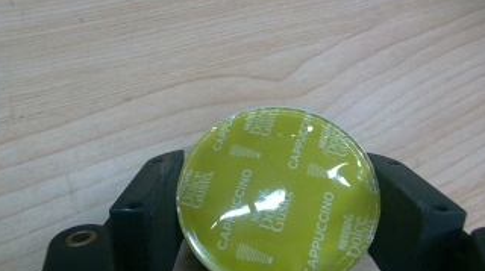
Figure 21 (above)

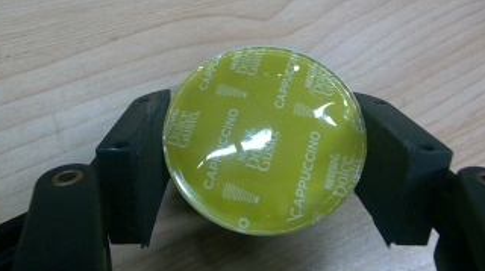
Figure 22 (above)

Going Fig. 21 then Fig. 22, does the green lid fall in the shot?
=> no
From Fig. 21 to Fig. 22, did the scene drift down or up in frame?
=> up
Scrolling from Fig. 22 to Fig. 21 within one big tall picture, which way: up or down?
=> up
